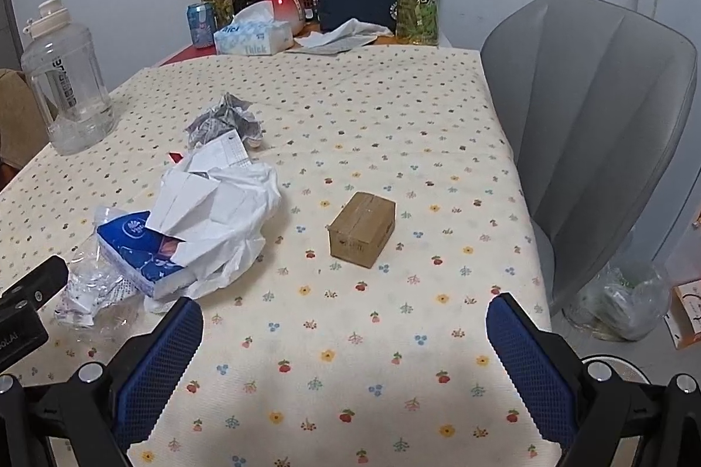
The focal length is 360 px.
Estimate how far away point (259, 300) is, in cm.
22.6
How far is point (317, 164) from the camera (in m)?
0.344
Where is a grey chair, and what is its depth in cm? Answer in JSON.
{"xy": [595, 120], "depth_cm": 51.0}
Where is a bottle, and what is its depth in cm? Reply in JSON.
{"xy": [97, 291], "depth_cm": 20.8}
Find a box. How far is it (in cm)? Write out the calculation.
Position in the image: (361, 229)
Edges: (344, 261), (377, 195)
Span in pixels = sqrt((377 - 344)^2 + (261 - 195)^2) = 74 px
True span: about 5.2 cm
Distance from the camera = focal length * true span / span in pixels = 360 * 5.2 / 74 = 25.3 cm
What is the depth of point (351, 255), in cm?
24.2
